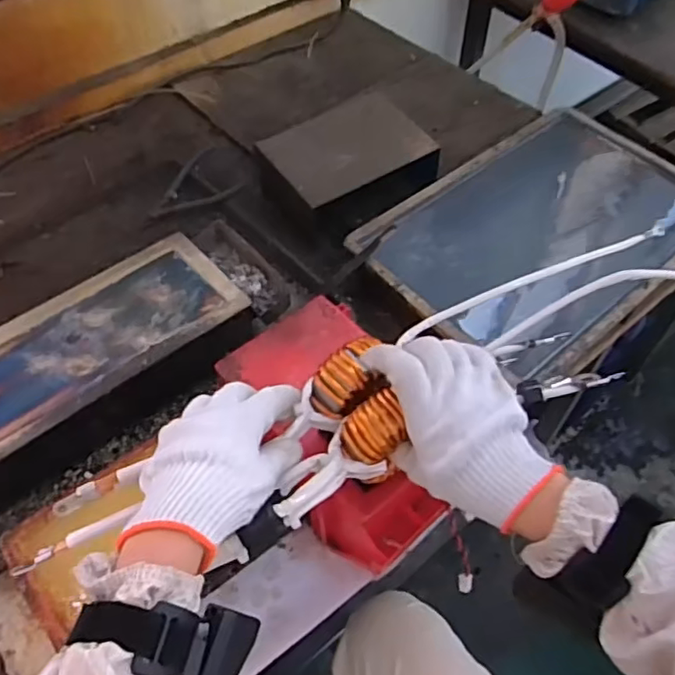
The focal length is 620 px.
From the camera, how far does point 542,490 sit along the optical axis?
39.3cm

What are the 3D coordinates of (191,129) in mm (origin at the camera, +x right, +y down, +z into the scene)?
(-227, -322, 1001)

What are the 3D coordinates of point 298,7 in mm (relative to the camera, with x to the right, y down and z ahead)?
(-68, -599, 1175)

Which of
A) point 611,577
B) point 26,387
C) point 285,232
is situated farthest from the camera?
point 285,232

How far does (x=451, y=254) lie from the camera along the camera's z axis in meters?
0.752

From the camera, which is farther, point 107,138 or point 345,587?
point 107,138

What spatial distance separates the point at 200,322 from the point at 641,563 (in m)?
0.461

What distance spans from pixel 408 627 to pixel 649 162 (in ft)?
2.267

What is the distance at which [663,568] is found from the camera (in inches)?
13.47

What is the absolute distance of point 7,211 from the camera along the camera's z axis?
2.914ft

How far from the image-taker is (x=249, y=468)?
14.89 inches

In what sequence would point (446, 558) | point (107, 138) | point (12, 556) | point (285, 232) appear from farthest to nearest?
point (446, 558), point (107, 138), point (285, 232), point (12, 556)

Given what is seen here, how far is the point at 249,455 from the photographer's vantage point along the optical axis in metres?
0.384

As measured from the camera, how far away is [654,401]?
1.666 meters

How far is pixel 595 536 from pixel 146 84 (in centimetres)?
100.6

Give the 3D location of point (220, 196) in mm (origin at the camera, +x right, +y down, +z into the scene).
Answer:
(-159, -189, 864)

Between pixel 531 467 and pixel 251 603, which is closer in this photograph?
pixel 531 467

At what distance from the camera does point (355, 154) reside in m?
0.850

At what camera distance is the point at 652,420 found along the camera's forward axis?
1650mm

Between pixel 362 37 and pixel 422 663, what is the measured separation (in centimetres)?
104.6

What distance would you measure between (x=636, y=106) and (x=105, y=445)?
2246mm

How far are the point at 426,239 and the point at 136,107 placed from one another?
1.891ft

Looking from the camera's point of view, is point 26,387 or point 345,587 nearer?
point 345,587
